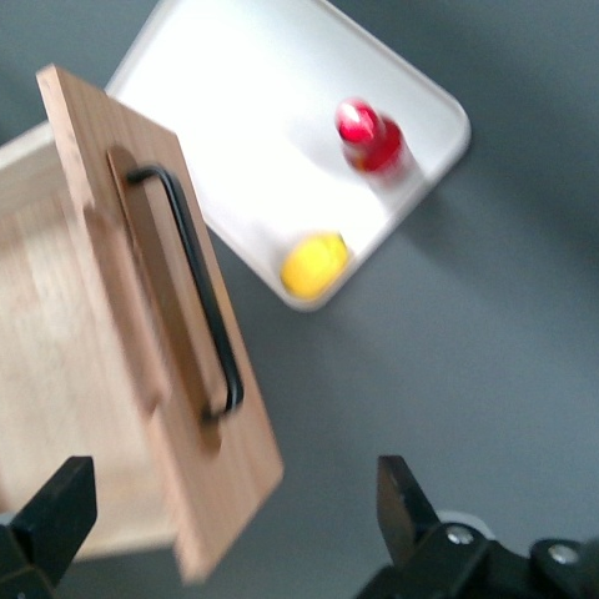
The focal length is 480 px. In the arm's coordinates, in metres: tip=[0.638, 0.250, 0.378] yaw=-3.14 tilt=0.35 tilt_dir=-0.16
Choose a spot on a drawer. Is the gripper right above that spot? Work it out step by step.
Drawer: pixel (18, 376)
Where the gripper would land: (378, 322)
Gap right in the image ≈ -0.298 m
Gap up in the image ≈ -0.032 m
Image right, in the arm's axes = (cos(yaw), sin(yaw)) = (cos(-3.14), sin(-3.14)) = (-1.000, -0.002)
Image up, in the arm's axes = (-sin(yaw), cos(yaw)) = (0.002, -1.000)
Move = gap right * image right + gap up * image up = -0.298 * (-1.000, -0.002) + (-0.032) * (0.002, -1.000) = (0.298, 0.033) m
New position = tip + move = (0.638, 0.250) + (0.298, 0.033) = (0.936, 0.283) m
Distance to move = sqrt(0.298^2 + 0.033^2) = 0.300 m
Lined up (within 0.02 m)? 0.300 >= 0.02, so no
